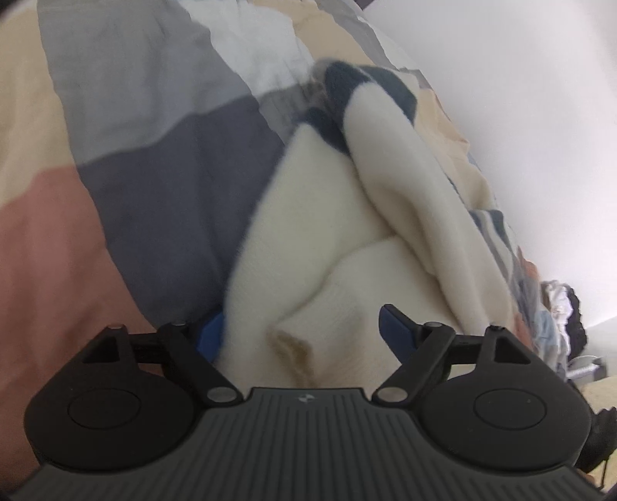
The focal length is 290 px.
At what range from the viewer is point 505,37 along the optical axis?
2.362ft

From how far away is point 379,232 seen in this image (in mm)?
219

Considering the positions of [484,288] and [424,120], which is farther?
[424,120]

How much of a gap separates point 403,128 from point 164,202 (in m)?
0.190

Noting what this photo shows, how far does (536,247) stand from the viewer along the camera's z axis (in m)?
1.079

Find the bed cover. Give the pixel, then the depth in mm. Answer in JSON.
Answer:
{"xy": [154, 162], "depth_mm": 148}

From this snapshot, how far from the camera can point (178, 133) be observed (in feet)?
0.537

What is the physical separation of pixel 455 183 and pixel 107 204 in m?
0.486

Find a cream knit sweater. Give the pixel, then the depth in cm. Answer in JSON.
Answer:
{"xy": [328, 239], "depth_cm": 18.8}

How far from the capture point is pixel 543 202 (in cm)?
97.0

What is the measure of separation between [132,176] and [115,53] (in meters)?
0.116

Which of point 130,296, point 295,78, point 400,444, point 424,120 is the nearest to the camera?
point 400,444

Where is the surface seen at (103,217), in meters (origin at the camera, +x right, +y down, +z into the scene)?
(-0.102, -0.013, 0.117)

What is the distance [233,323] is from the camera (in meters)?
0.129

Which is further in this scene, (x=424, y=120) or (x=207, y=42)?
(x=424, y=120)

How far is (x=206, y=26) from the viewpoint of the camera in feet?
0.699

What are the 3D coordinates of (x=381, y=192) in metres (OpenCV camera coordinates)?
(0.057, -0.040, 0.221)

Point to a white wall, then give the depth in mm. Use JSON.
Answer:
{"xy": [540, 135], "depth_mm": 849}

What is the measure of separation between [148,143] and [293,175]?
10.1 centimetres

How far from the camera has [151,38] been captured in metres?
0.171
